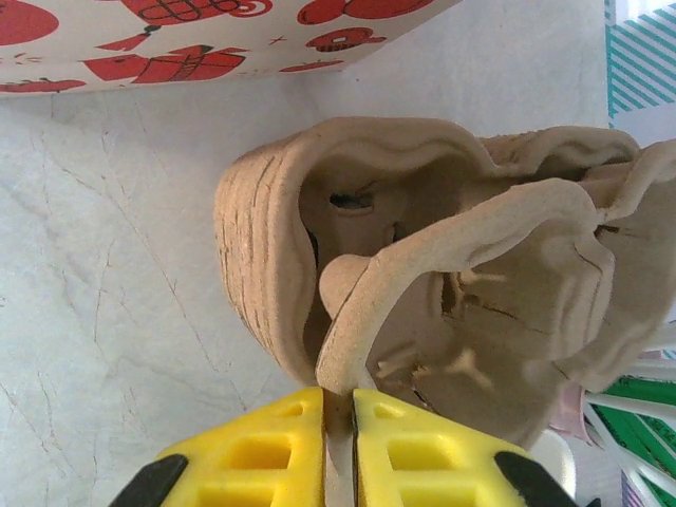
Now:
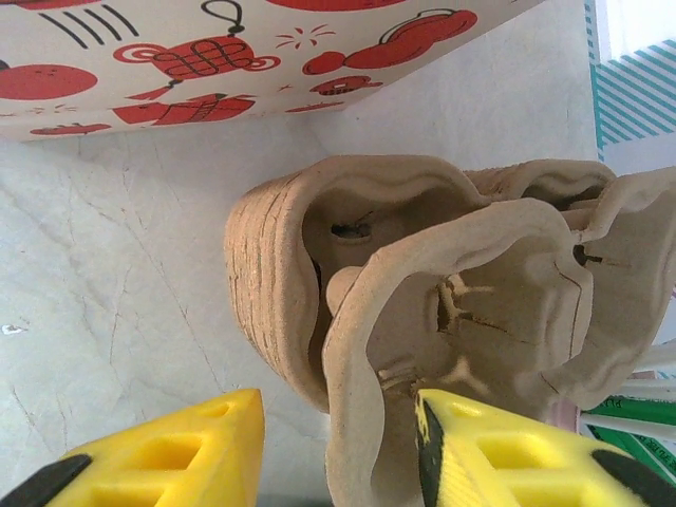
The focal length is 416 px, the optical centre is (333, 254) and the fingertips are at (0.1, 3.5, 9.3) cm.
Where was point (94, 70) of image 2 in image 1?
[54, 9]
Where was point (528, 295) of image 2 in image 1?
[544, 281]
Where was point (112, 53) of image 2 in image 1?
out of view
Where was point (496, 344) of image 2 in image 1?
[505, 331]
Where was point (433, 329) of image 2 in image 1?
[437, 313]
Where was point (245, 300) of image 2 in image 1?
[236, 276]
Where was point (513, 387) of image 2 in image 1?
[522, 373]
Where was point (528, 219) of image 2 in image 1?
[552, 203]
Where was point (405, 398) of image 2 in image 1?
[406, 389]
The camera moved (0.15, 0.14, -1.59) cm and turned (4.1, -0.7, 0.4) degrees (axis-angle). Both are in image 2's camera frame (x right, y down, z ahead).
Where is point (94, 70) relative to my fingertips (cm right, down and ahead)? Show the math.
Match in image 1: (54, 9)
Lens distortion: small
Without the rotation = (54, 9) rotated by (-4.1, 0.7, -0.4) degrees = (70, 51)
Disparity in x = 70 - 94 = -24 px
Pixels from centre = 70 - 333 = -263 px
Depth = (focal length * move right - pixels from centre * move ahead) / disparity = (416 * 0.15 - (-263) * (-1.59)) / (-24) = (62.4 - 418.17) / (-24) = -355.77 / (-24) = 14.8 cm
Right of the camera: about -8.6 cm
Down from the camera: about -6.7 cm
Offset = (right, down, depth) - fingertips = (-8.6, -6.7, 14.8) - (0.1, 3.5, 9.3) = (-8.7, -10.2, 5.5) cm
Would the fingertips close on that exact spot? no
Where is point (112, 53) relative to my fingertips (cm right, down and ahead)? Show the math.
Match in image 1: out of view, so can't triangulate
Depth: about 13.4 cm
Right of the camera = (x - centre x) * depth / focal length = (112 - 333) * 13.4 / 416 = -7.1 cm
Down from the camera = (y - centre y) * depth / focal length = (53 - 254) * 13.4 / 416 = -6.5 cm
Offset = (right, down, depth) - fingertips = (-7.1, -6.5, 13.4) - (0.1, 3.5, 9.3) = (-7.2, -10.0, 4.1) cm
Would the fingertips close on that exact spot? no
